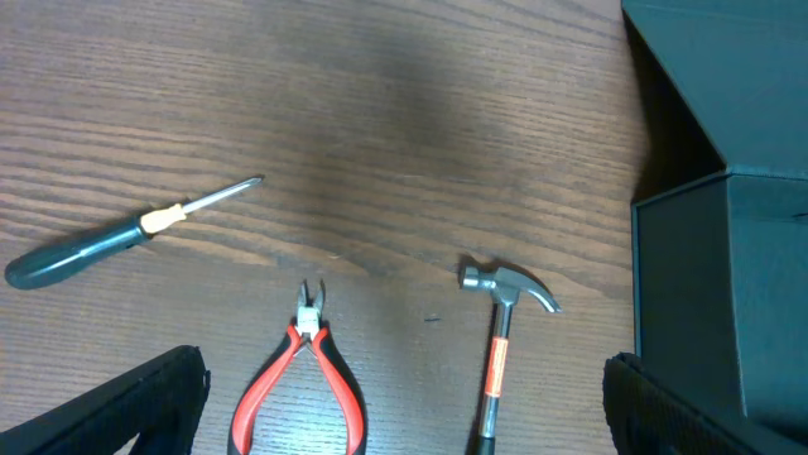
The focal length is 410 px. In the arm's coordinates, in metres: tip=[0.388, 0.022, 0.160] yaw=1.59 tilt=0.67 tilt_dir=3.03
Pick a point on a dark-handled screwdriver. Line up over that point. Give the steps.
Dark-handled screwdriver: pixel (59, 259)
Going straight down, the gripper lands at: (376, 336)
Offset right in the picture ≈ -0.183 m
Offset up in the picture ≈ 0.042 m
Picture right, in the arm's axes = (cos(yaw), sin(yaw)) = (cos(1.59), sin(1.59)) = (-0.019, 1.000)
Picture up, in the arm's axes = (-sin(yaw), cos(yaw)) = (-1.000, -0.019)
Move = offset right × picture right + offset up × picture up = -0.183 × (-0.019, 1.000) + 0.042 × (-1.000, -0.019) = (-0.039, -0.184) m
Target = tip + move = (0.388, 0.022) + (-0.039, -0.184) = (0.349, -0.162) m
Length of the move = √((-0.039)² + (-0.184)²) = 0.188 m
Lined up before moving (within 0.02 m)? 0.188 ≥ 0.02, so no
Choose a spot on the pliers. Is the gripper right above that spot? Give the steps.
Pliers: pixel (307, 333)
Going straight down, the gripper lands at: (376, 336)
Offset right in the picture ≈ -0.042 m
Offset up in the picture ≈ 0.002 m
Picture right, in the arm's axes = (cos(yaw), sin(yaw)) = (cos(1.59), sin(1.59)) = (-0.019, 1.000)
Picture up, in the arm's axes = (-sin(yaw), cos(yaw)) = (-1.000, -0.019)
Move = offset right × picture right + offset up × picture up = -0.042 × (-0.019, 1.000) + 0.002 × (-1.000, -0.019) = (-0.001, -0.042) m
Target = tip + move = (0.388, 0.022) + (-0.001, -0.042) = (0.387, -0.020) m
Length of the move = √((-0.001)² + (-0.042)²) = 0.042 m
Lined up (within 0.02 m)? 0.042 ≥ 0.02, so no
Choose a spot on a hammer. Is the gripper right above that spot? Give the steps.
Hammer: pixel (506, 282)
Going straight down, the gripper lands at: (376, 336)
Offset right in the picture ≈ 0.084 m
Offset up in the picture ≈ 0.034 m
Picture right, in the arm's axes = (cos(yaw), sin(yaw)) = (cos(1.59), sin(1.59)) = (-0.019, 1.000)
Picture up, in the arm's axes = (-sin(yaw), cos(yaw)) = (-1.000, -0.019)
Move = offset right × picture right + offset up × picture up = 0.084 × (-0.019, 1.000) + 0.034 × (-1.000, -0.019) = (-0.036, 0.083) m
Target = tip + move = (0.388, 0.022) + (-0.036, 0.083) = (0.352, 0.105) m
Length of the move = √((-0.036)² + 0.083²) = 0.090 m
Lined up (within 0.02 m)? 0.090 ≥ 0.02, so no
